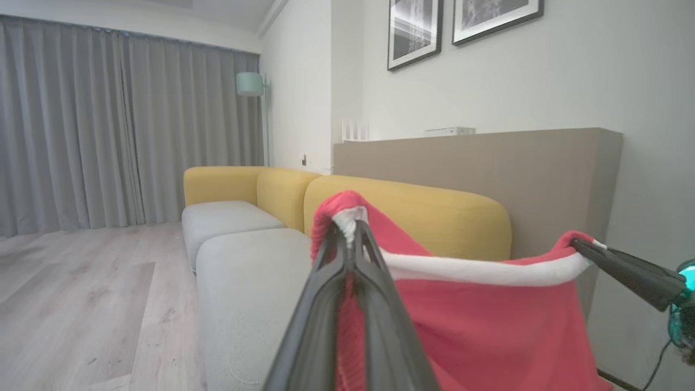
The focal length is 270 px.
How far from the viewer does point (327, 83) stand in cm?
192.6

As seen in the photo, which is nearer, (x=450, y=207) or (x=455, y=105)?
(x=450, y=207)

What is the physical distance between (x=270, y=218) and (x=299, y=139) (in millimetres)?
909

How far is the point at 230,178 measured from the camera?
8.619ft

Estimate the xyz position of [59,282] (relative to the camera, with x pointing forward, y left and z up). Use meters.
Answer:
(1.560, 1.793, -0.474)

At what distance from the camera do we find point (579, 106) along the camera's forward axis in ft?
3.05

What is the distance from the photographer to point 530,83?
1069mm

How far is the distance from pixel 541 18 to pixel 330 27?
1.31 meters

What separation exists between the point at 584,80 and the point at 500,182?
480 mm

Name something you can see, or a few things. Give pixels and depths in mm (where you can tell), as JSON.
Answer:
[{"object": "beige panel", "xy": [489, 163], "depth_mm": 960}, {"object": "garment", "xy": [489, 325]}]

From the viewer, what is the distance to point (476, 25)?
1213 mm

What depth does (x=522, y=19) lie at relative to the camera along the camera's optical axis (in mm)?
1053

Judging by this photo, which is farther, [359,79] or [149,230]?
[149,230]

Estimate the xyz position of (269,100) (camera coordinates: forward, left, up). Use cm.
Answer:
(319.7, 94.0, 129.2)

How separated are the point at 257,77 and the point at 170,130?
1.19 meters

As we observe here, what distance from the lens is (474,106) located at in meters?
1.29

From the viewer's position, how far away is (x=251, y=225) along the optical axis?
1634 mm

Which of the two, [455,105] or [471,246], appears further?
[455,105]
